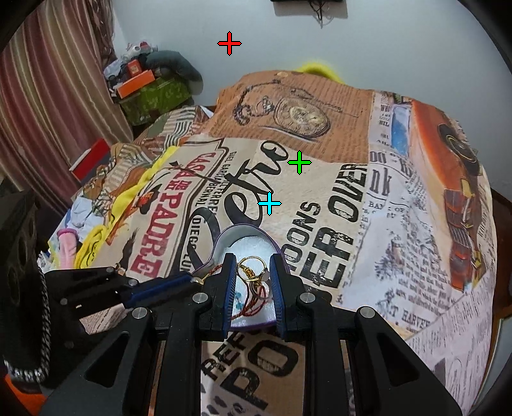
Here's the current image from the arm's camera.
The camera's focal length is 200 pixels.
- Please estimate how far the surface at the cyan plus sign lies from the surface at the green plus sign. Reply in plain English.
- Straight-line distance, the surface at the cyan plus sign to the surface at the green plus sign: 10.6 centimetres.
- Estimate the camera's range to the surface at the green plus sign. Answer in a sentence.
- The z-distance from the camera to the surface at the green plus sign is 29.5 centimetres.
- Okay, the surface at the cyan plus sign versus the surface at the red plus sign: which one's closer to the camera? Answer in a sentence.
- The nearer to the camera, of the surface at the cyan plus sign and the surface at the red plus sign, is the surface at the cyan plus sign.
